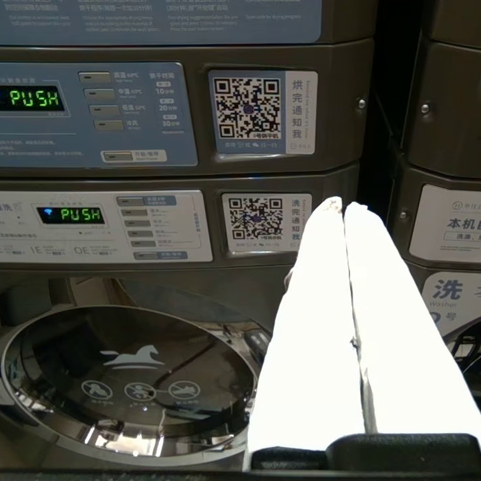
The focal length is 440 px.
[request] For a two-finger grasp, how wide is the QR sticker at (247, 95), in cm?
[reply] 6.1 centimetres
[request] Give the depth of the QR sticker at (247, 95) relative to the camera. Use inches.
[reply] 16.1 inches
